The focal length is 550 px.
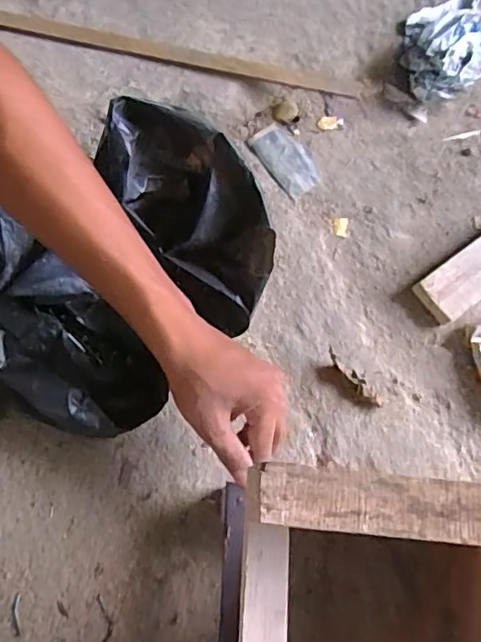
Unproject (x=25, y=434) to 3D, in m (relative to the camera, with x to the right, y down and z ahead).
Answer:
(-0.201, 0.105, 0.488)

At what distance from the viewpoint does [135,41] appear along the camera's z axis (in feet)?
1.909

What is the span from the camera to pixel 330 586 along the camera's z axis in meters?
0.492

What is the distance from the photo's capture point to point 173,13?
0.610m

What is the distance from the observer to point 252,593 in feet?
1.044

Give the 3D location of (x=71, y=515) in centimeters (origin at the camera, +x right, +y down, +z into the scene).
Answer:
(-15.1, 17.1, 47.1)

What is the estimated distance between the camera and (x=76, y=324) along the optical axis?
50.0 centimetres

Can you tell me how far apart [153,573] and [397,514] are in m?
0.264

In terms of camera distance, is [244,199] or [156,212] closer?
[244,199]

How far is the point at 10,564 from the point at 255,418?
25.1cm

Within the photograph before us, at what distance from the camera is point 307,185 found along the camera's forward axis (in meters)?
0.608

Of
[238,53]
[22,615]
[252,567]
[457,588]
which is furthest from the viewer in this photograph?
[238,53]

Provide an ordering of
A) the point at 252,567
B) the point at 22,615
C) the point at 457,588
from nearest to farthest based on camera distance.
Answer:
the point at 252,567 < the point at 22,615 < the point at 457,588

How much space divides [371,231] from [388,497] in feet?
1.244

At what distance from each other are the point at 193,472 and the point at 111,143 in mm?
297

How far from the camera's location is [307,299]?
0.568m

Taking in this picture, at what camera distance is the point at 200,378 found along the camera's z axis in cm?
39.6

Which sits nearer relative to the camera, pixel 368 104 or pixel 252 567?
pixel 252 567

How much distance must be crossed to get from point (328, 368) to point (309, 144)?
26.1 centimetres

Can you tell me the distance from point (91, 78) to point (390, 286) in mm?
394

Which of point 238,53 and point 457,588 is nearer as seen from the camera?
point 457,588

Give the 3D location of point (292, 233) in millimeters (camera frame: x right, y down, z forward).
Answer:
(51, -94, 587)

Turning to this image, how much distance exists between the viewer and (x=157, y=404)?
46.4cm
